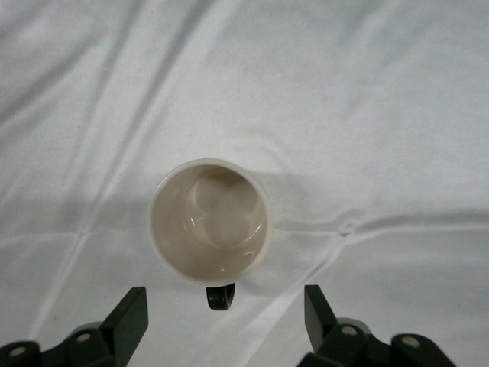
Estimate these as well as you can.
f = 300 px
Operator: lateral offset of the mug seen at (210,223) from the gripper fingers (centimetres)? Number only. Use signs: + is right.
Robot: -2.4
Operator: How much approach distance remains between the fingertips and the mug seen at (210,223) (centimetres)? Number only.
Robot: 13.9
